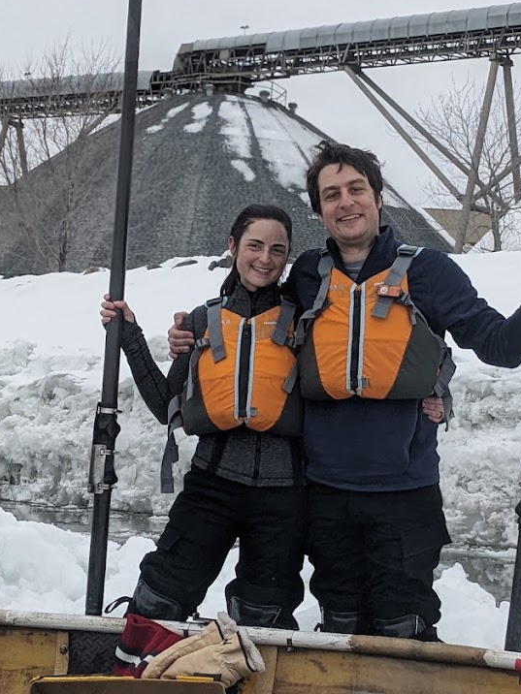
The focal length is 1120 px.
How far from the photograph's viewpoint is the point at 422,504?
11.2 feet

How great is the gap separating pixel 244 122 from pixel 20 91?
18.8 feet

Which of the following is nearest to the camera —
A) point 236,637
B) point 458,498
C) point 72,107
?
point 236,637

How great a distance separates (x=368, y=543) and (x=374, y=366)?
0.55 meters

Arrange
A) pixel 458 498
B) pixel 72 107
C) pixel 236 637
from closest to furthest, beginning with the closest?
pixel 236 637 → pixel 458 498 → pixel 72 107

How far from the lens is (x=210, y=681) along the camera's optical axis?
3158 mm

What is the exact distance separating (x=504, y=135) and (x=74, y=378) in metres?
20.8

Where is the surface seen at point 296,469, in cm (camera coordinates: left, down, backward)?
(-11, 39, -355)

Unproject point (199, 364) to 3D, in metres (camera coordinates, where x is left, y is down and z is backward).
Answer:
(0.19, 0.06, -3.61)

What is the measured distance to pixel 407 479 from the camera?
3366mm

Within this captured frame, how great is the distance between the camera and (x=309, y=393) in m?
3.45

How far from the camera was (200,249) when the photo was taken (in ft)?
85.3

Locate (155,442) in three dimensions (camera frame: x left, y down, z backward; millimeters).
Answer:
(959, 880, -10436)

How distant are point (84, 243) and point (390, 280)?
2403 cm

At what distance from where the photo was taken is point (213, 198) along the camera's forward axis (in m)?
27.4

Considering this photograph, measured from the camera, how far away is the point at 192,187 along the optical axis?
27.8 m

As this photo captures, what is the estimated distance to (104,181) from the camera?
89.3 feet

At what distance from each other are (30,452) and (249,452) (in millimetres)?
7831

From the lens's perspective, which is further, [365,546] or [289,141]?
[289,141]

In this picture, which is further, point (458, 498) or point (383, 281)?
point (458, 498)

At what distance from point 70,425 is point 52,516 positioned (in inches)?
44.0

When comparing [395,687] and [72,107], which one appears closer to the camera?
[395,687]

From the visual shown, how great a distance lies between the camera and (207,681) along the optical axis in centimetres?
316
